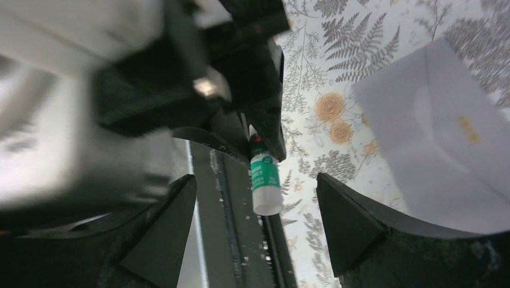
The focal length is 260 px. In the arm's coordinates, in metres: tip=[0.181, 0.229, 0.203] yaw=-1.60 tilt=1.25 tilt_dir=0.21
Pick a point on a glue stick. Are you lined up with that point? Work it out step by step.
Glue stick: at (268, 198)
Spot straight below the gripper: (279, 184)
Gap right in the image ≈ -0.005 m
Gap up in the image ≈ -0.009 m
Image right, in the arm's axes = (cos(yaw), sin(yaw)) = (cos(-1.60), sin(-1.60)) = (-0.029, -1.000)
Image up, in the arm's axes = (-sin(yaw), cos(yaw)) = (1.000, -0.029)
Move = gap right × image right + gap up × image up = -0.005 × (-0.029, -1.000) + (-0.009) × (1.000, -0.029) = (-0.009, 0.005) m
New position = tip + move = (0.181, 0.229) + (-0.009, 0.005) = (0.172, 0.234) m
Distance to move = √((-0.009)² + 0.005²) = 0.010 m
Lined up (within 0.02 m)? 0.010 < 0.02, so yes
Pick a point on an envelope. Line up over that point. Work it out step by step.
Envelope: at (441, 128)
Spot straight below the gripper: (279, 184)
Gap right in the image ≈ 0.095 m
Gap up in the image ≈ 0.070 m
Image right, in the arm's axes = (cos(yaw), sin(yaw)) = (cos(-1.60), sin(-1.60)) = (-0.029, -1.000)
Image up, in the arm's axes = (-sin(yaw), cos(yaw)) = (1.000, -0.029)
Move = gap right × image right + gap up × image up = 0.095 × (-0.029, -1.000) + 0.070 × (1.000, -0.029) = (0.067, -0.097) m
New position = tip + move = (0.181, 0.229) + (0.067, -0.097) = (0.248, 0.132) m
Distance to move = √(0.067² + (-0.097)²) = 0.118 m
Lined up already (within 0.02 m)? 0.118 ≥ 0.02, so no
